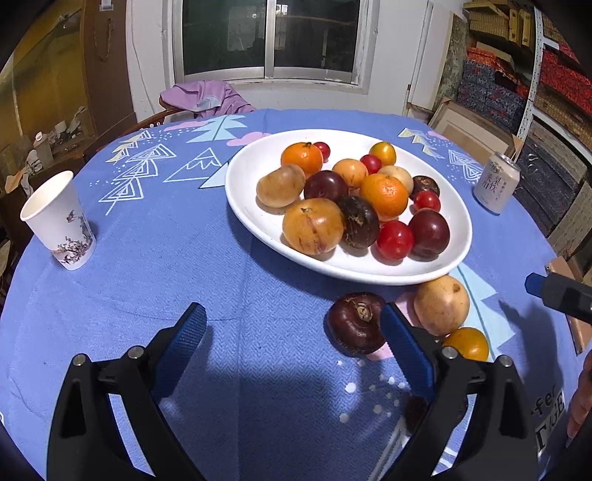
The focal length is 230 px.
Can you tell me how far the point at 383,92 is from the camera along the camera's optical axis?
3.624 ft

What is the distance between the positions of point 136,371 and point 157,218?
19.2 cm

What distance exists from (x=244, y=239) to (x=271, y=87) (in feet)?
4.02

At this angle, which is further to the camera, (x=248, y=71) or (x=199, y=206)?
(x=248, y=71)

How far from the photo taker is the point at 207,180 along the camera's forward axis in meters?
0.26

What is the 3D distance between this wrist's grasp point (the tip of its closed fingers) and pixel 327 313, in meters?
0.04

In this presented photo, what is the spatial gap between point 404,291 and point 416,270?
0.064 ft

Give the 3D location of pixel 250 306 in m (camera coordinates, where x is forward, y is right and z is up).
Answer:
(0.151, -0.029, -0.043)

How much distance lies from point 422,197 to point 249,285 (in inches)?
7.41

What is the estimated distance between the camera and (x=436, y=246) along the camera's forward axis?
15.6 cm

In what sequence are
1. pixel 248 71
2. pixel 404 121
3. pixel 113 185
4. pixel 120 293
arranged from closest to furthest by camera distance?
pixel 120 293, pixel 113 185, pixel 404 121, pixel 248 71

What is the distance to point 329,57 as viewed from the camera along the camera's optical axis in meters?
1.03

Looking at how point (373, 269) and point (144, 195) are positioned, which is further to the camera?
point (144, 195)

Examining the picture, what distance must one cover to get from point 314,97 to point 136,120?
1053 millimetres

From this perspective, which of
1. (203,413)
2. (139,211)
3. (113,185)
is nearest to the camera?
(203,413)

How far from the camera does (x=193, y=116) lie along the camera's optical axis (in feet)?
2.97

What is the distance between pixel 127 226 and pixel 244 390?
203mm

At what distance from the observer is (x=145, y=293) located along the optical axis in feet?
0.49

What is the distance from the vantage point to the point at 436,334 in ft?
0.42

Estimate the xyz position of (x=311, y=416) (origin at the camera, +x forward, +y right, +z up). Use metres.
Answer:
(0.104, 0.011, -0.100)

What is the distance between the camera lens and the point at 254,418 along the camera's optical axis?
0.10 m

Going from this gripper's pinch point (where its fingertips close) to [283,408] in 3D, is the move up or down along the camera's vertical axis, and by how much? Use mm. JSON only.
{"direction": "down", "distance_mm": 61}

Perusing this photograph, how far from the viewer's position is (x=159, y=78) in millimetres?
842

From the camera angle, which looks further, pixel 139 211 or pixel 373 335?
pixel 139 211

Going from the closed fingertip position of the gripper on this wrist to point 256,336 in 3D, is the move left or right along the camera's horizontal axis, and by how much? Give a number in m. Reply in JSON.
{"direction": "left", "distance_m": 0.023}

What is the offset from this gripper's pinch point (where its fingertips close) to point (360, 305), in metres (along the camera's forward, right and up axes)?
(0.005, 0.043, -0.004)

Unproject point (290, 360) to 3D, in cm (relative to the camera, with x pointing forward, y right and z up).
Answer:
(12.8, -0.1, -7.2)
